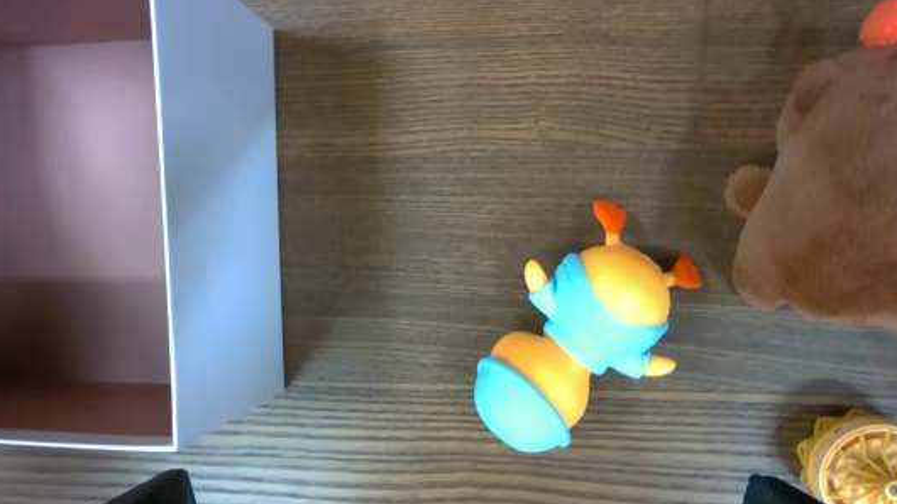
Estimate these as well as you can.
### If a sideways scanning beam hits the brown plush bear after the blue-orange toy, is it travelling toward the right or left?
Right

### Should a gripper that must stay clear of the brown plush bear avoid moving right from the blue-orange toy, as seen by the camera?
Yes

